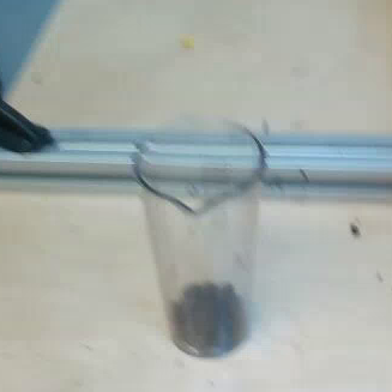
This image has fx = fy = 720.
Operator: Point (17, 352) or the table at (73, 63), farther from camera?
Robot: The table at (73, 63)
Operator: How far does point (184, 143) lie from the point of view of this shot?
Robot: Around 31.0 cm
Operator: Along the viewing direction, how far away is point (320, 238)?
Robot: Around 40.5 cm
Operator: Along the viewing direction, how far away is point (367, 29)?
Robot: Around 56.1 cm
